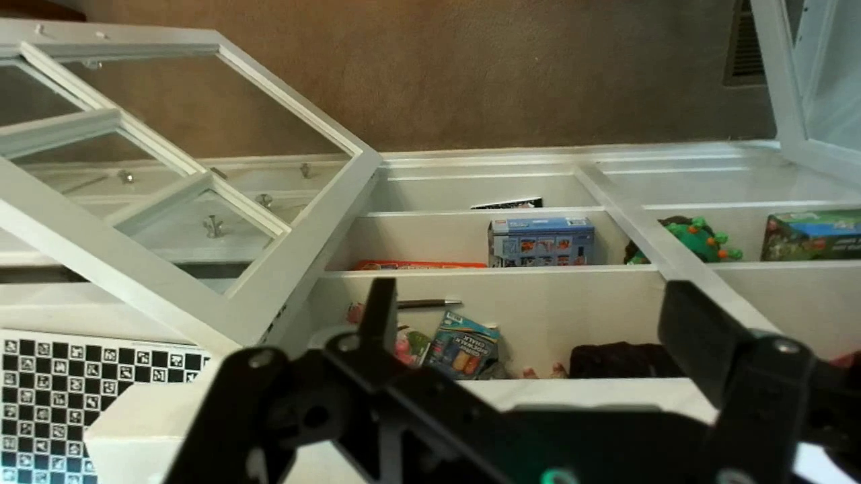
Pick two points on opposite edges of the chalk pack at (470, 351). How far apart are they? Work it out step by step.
Actual size ≈ 10.0 cm
Endpoints: (434, 338), (496, 361)
Size in the image = √((496 - 434)² + (361 - 338)²) = 66 px
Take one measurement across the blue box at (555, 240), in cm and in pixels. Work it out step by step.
Actual size ≈ 20.2 cm
Endpoints: (488, 242), (596, 240)
Size in the image = √((596 - 488)² + (242 - 240)²) = 108 px
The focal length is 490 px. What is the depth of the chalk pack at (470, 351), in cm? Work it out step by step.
Depth = focal length × actual size / size in the image = 490 × 10.0 / 66 = 74.2 cm
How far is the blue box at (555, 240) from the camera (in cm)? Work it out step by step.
Depth = focal length × actual size / size in the image = 490 × 20.2 / 108 = 91.6 cm
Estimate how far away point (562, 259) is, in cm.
95.0
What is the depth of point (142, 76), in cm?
134.3
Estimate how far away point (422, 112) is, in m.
1.32
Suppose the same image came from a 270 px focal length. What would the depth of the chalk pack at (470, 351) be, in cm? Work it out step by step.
Depth = focal length × actual size / size in the image = 270 × 10.0 / 66 = 40.9 cm
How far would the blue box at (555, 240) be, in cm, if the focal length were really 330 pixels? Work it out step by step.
Depth = focal length × actual size / size in the image = 330 × 20.2 / 108 = 61.7 cm
